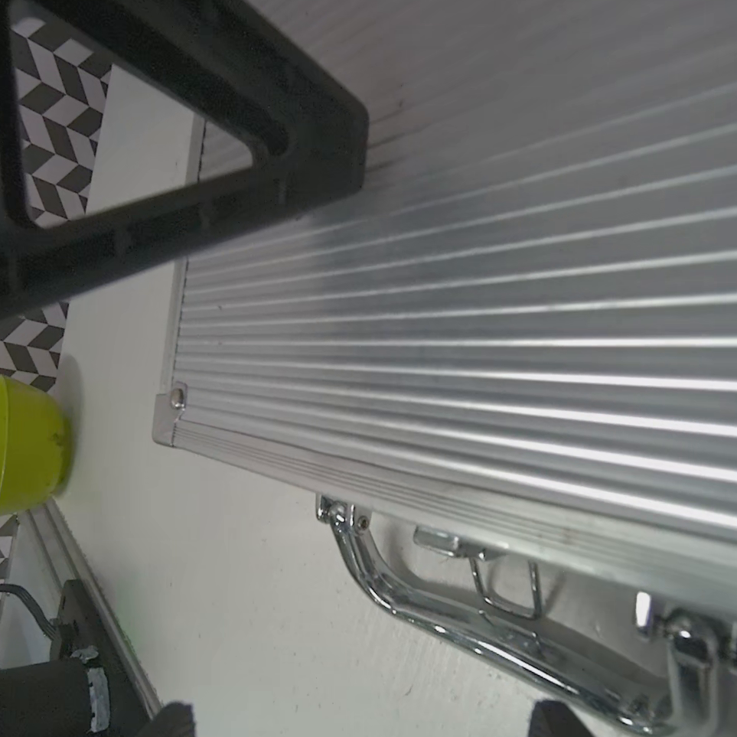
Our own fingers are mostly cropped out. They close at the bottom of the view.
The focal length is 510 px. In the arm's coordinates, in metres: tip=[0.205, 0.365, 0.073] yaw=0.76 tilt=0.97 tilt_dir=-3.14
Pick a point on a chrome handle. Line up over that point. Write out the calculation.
Chrome handle: at (565, 664)
Spot straight below the gripper: (505, 655)
Offset right in the picture ≈ 0.015 m
Offset up in the picture ≈ 0.001 m
Picture right, in the arm's axes = (cos(yaw), sin(yaw)) = (cos(0.76), sin(0.76)) = (0.725, 0.689)
Picture up, in the arm's axes = (-sin(yaw), cos(yaw)) = (-0.689, 0.725)
Move = offset right * picture right + offset up * picture up = 0.015 * (0.725, 0.689) + 0.001 * (-0.689, 0.725) = (0.010, 0.011) m
New position = tip + move = (0.205, 0.365) + (0.010, 0.011) = (0.215, 0.376) m
Length of the move = sqrt(0.010^2 + 0.011^2) = 0.015 m
Already lined up (within 0.02 m)? 0.015 < 0.02, so yes
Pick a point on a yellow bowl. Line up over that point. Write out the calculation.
Yellow bowl: at (24, 425)
Spot straight below the gripper: (505, 655)
Offset right in the picture ≈ -0.370 m
Offset up in the picture ≈ 0.091 m
Picture right, in the arm's axes = (cos(yaw), sin(yaw)) = (cos(0.76), sin(0.76)) = (0.725, 0.689)
Picture up, in the arm's axes = (-sin(yaw), cos(yaw)) = (-0.689, 0.725)
Move = offset right * picture right + offset up * picture up = -0.370 * (0.725, 0.689) + 0.091 * (-0.689, 0.725) = (-0.331, -0.189) m
New position = tip + move = (0.205, 0.365) + (-0.331, -0.189) = (-0.126, 0.176) m
Length of the move = sqrt((-0.331)^2 + (-0.189)^2) = 0.381 m
Already lined up (within 0.02 m)? 0.381 >= 0.02, so no
